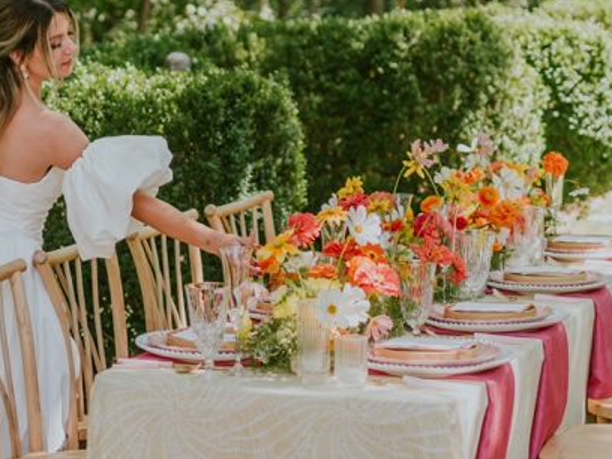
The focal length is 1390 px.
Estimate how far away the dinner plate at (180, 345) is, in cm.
360.9
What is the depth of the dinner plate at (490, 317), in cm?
384.8
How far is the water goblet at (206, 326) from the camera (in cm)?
341.4
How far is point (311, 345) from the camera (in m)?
3.312
